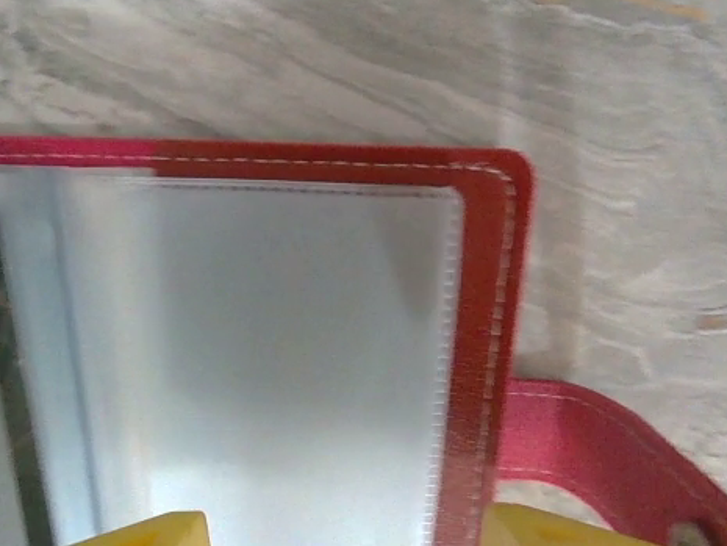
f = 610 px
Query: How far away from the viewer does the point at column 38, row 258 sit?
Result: 0.093m
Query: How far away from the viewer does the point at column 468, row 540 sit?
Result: 0.118m
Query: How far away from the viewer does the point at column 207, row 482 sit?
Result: 0.107m
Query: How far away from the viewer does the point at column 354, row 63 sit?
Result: 0.096m
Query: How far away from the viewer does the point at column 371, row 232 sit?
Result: 0.103m
